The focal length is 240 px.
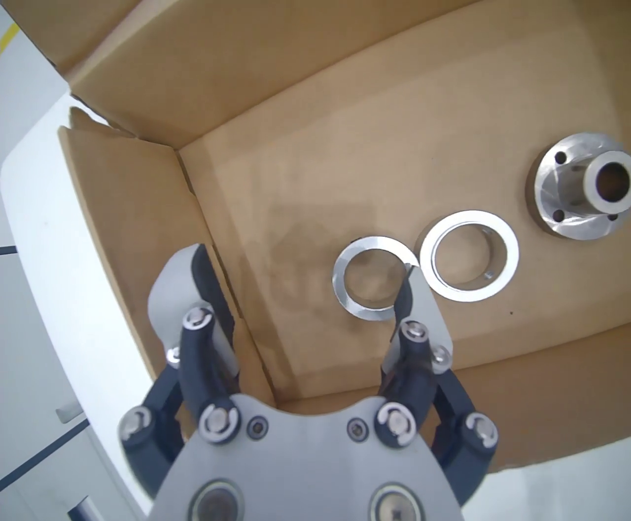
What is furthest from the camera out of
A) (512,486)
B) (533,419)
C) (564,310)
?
(512,486)

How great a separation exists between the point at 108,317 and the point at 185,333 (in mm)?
201

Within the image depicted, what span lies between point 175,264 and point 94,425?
12.01 inches

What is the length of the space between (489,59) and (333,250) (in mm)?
136

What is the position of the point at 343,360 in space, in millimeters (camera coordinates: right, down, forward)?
(25, 66, 160)

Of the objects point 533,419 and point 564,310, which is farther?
point 564,310

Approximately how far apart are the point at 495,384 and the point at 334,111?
183mm

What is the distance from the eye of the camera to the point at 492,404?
115 mm

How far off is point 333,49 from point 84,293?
28.5 centimetres

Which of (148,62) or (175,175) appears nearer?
(148,62)

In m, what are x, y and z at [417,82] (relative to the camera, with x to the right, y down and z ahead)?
(0.062, -0.102, 0.127)

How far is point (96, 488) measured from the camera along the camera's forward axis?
35.6 cm

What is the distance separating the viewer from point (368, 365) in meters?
0.156

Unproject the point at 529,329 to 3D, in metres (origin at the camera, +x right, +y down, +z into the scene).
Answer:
(0.131, 0.039, 0.131)

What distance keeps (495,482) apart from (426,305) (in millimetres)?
174

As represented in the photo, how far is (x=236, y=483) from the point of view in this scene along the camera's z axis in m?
0.048

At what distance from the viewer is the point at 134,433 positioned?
64mm

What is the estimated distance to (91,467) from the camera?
374 mm

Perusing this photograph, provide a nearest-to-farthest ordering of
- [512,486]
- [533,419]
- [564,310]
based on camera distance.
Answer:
[533,419], [564,310], [512,486]

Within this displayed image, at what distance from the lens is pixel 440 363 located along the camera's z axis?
79 mm

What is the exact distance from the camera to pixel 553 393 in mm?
106

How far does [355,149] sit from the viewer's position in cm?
14.0
